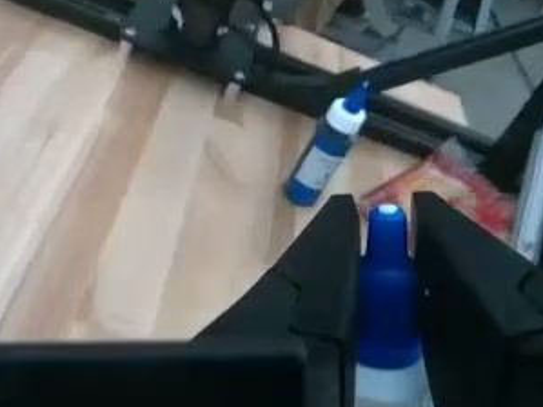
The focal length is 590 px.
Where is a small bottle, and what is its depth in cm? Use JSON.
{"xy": [340, 124], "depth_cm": 45.6}
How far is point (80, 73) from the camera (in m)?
0.500
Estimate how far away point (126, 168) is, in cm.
43.9
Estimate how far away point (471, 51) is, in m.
0.596
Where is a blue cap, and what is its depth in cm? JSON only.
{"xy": [389, 324], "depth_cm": 9.3}
